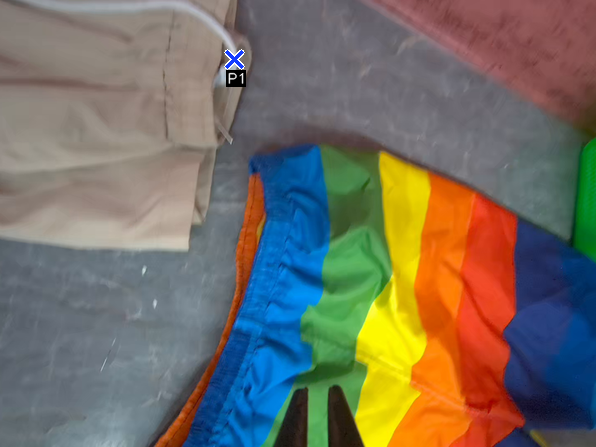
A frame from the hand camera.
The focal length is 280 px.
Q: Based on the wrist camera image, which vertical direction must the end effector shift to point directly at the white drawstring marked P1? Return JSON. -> {"result": "up"}
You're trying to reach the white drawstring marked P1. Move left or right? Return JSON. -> {"result": "left"}
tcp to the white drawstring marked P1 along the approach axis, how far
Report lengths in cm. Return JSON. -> {"result_cm": 21.8}
